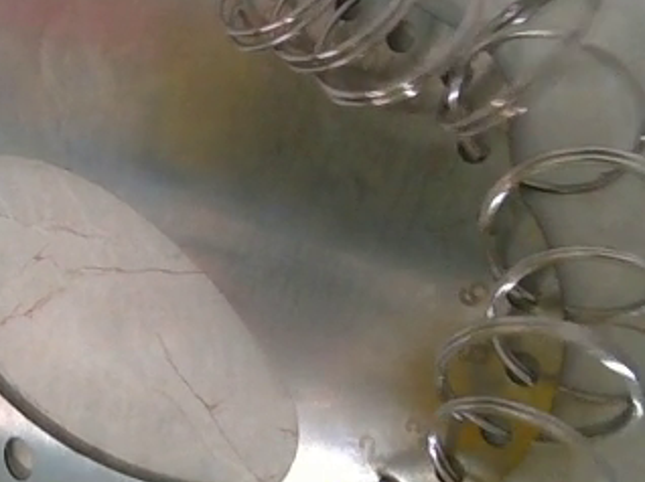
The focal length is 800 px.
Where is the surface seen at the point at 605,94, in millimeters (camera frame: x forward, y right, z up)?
(100, 33, 17)

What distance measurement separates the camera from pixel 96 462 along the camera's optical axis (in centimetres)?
14.6

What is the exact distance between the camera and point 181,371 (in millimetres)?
135

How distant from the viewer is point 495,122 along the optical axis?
0.349ft

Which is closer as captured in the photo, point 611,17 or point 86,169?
point 611,17

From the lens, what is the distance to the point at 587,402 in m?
0.10

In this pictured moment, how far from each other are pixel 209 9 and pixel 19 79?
48 millimetres

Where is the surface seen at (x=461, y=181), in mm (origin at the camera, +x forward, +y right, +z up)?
(109, 18, 8)

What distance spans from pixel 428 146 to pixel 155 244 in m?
0.05

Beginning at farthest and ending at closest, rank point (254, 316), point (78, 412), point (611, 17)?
point (78, 412) → point (254, 316) → point (611, 17)

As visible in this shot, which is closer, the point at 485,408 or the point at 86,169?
the point at 485,408

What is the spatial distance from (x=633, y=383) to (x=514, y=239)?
22 mm

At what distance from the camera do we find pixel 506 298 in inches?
4.19

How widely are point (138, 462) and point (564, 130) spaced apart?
0.09 m

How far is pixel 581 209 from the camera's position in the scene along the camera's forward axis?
10.2 cm

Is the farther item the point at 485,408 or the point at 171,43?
the point at 171,43

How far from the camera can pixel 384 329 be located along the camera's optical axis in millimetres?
115

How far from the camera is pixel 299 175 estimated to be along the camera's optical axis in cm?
12.0

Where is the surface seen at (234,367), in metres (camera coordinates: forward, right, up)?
(0.130, -0.015, -0.021)

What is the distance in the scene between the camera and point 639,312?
99 millimetres

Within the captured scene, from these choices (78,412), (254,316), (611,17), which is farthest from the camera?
(78,412)
